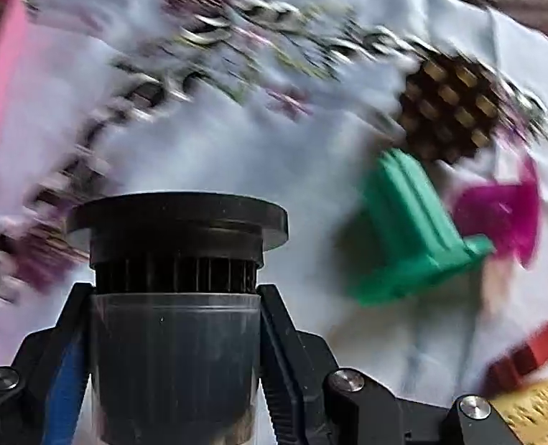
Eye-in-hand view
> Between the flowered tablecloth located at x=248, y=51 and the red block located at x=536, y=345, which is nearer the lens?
The red block
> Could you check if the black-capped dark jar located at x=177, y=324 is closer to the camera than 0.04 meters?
Nope
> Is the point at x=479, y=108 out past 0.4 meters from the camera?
Nope
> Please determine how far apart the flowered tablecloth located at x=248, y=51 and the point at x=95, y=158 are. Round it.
0.12 meters
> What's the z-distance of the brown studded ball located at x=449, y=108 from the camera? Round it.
0.22 meters
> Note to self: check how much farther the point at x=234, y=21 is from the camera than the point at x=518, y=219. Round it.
0.09 meters
